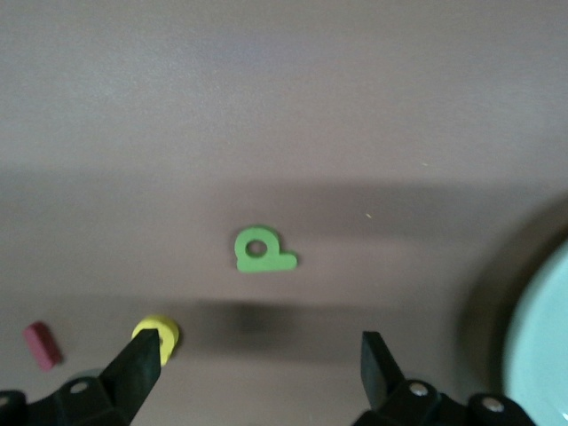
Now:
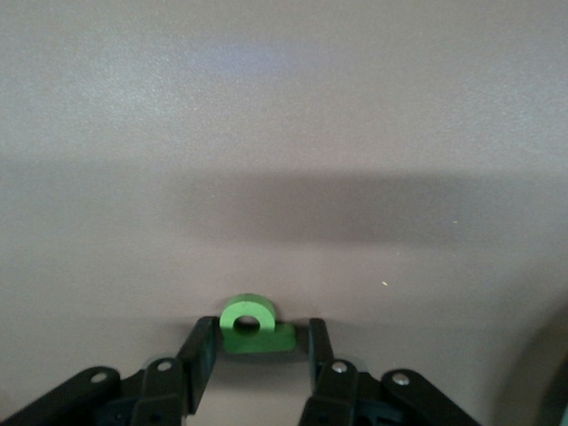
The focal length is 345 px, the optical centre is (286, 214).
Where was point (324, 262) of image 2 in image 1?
[319, 197]
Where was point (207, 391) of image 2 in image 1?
[223, 308]
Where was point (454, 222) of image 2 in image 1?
[425, 165]
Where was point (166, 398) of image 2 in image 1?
on the gripper
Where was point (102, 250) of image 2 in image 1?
[139, 188]
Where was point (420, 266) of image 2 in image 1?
[397, 202]
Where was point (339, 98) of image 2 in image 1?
[331, 63]
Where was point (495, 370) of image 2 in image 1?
[459, 290]
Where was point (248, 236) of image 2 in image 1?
[258, 176]
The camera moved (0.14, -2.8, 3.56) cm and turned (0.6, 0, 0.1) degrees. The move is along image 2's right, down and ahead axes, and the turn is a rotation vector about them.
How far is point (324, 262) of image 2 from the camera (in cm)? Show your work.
In image 1: (319, 197)
Lens distortion: small
Without the rotation = (319, 197) rotated by (-0.6, 0, -0.1) degrees = (319, 201)
Shift in y = 201 - 262 = -61 px
Pixels from centre = 201 - 214 = -13 px
Depth = (focal length × move down - pixels from centre × move ahead) / shift = (345 × (-2.8) - (-13) × 3.56) / (-61) = (-966 - (-46.28)) / (-61) = -919.72 / (-61) = 15.1 cm
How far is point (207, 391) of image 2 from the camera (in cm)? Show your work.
In image 1: (223, 308)
Lens distortion: small
Without the rotation = (223, 308) rotated by (-0.6, 0, -0.1) degrees = (223, 312)
Shift in y = 312 - 391 = -79 px
Pixels from centre = 312 - 214 = 98 px
Depth = (focal length × move down - pixels from centre × move ahead) / shift = (345 × (-2.8) - 98 × 3.56) / (-79) = (-966 - 348.88) / (-79) = -1314.88 / (-79) = 16.6 cm
